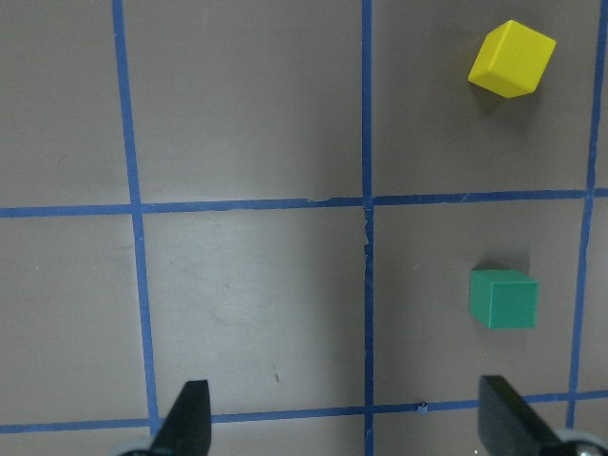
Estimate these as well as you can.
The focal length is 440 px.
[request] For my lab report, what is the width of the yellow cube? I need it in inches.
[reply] 2.4
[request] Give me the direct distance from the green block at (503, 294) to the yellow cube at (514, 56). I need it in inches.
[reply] 8.9
